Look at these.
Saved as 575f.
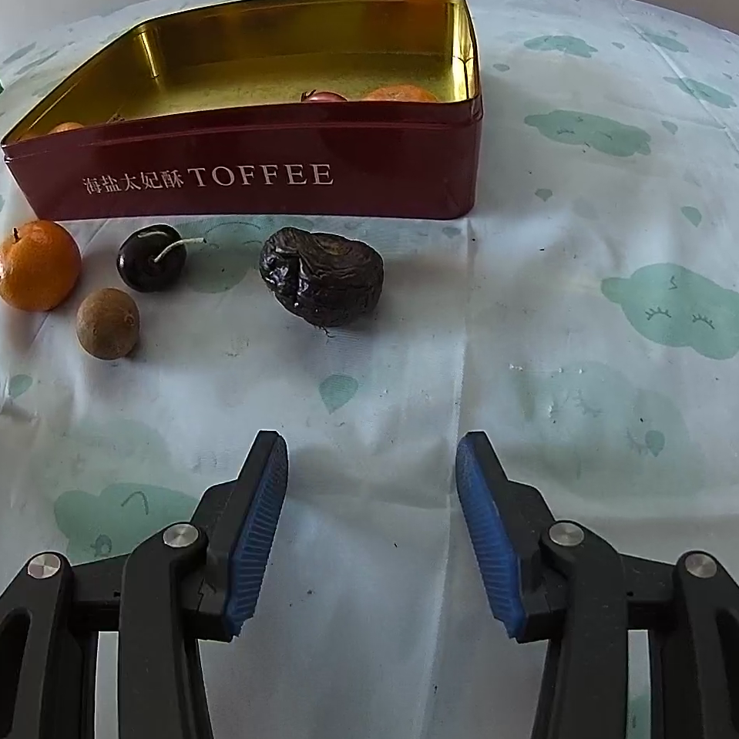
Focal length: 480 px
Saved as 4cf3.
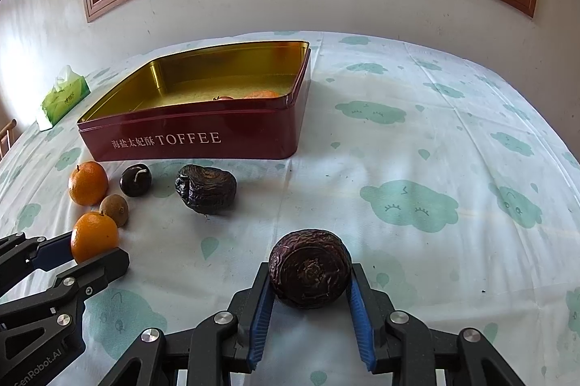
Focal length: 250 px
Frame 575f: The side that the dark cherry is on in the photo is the left.
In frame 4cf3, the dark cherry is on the left.
